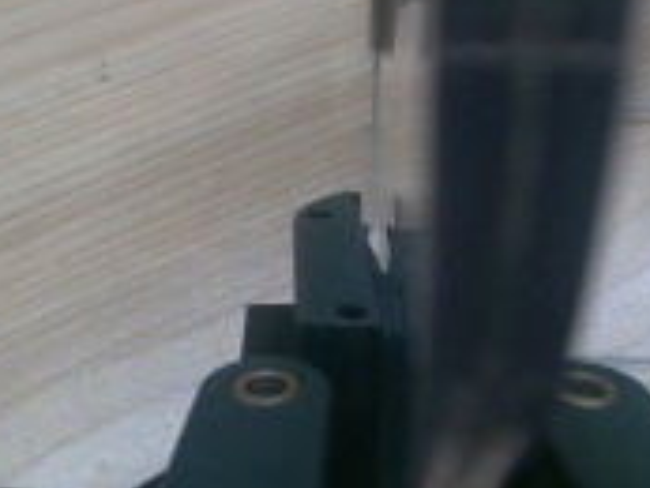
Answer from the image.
The distance from the camera to pixel column 644, row 369 is 150 mm.
Pixel column 644, row 486 appears at a camera distance of 64 mm.
Comparing pixel column 99, row 189 and pixel column 302, row 350, the smaller distance from the camera belongs to pixel column 302, row 350.
